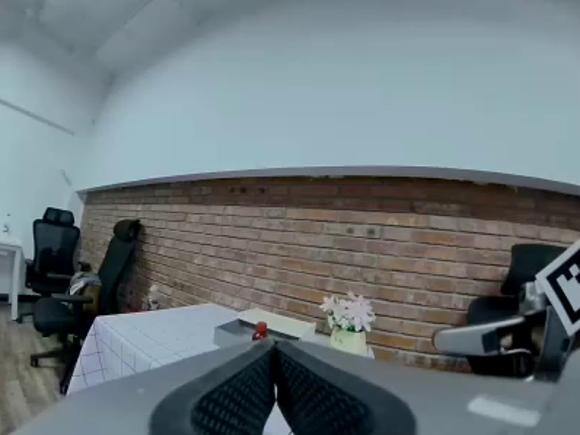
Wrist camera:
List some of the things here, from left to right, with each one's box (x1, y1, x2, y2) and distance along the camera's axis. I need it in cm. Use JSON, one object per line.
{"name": "gray tray", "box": [213, 320, 296, 347], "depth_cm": 71.3}
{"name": "white flower pot", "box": [331, 328, 367, 356], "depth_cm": 67.9}

